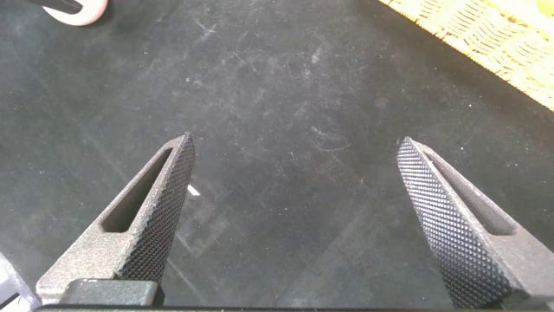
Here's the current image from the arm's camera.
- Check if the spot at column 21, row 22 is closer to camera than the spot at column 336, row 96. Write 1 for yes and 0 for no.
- 0
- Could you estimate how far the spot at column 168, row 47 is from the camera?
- approximately 31.0 centimeters
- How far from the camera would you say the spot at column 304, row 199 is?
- approximately 26.3 centimeters
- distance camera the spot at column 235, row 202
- approximately 27.2 centimeters
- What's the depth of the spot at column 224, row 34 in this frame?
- approximately 30.3 centimeters
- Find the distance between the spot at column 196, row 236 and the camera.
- approximately 27.3 centimeters
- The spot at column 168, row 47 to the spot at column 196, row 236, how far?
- approximately 20.6 centimeters
